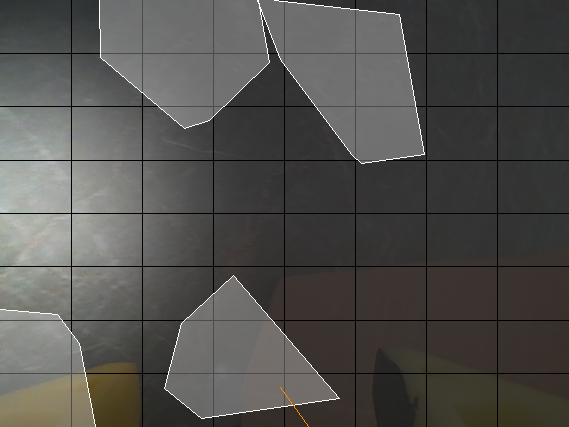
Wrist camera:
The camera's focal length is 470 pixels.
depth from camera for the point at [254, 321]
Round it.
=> Roughly 16 cm.
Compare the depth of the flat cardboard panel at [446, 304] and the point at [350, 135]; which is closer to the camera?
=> The flat cardboard panel at [446, 304].
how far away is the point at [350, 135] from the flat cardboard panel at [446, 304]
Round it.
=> Roughly 9 cm.
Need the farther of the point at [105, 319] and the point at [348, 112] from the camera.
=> The point at [348, 112].
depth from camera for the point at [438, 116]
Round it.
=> Roughly 24 cm.
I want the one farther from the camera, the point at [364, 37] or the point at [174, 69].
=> The point at [364, 37].
